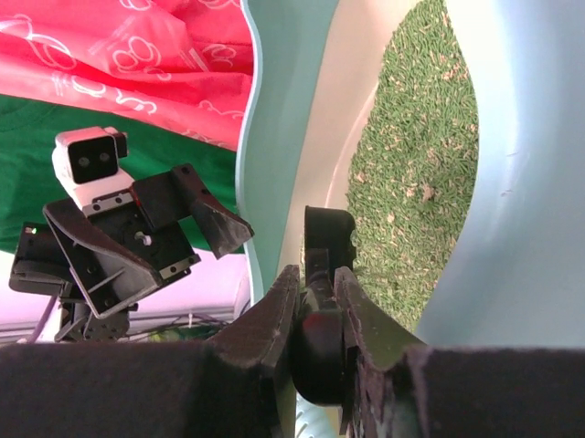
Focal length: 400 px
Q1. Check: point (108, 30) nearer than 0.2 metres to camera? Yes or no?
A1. no

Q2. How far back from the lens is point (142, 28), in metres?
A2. Somewhere near 0.36 metres.

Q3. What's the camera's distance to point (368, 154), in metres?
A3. Somewhere near 0.39 metres.

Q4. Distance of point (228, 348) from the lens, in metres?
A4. The depth is 0.08 metres.

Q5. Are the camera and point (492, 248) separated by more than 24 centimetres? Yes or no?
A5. no

